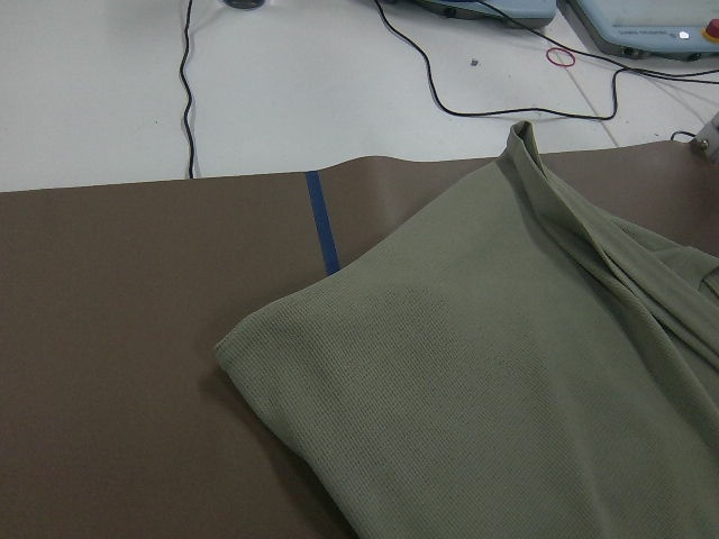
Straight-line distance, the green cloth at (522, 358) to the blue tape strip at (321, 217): 17.4cm.
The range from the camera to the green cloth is 34.7cm.
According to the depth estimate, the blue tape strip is 39.0cm from the camera.
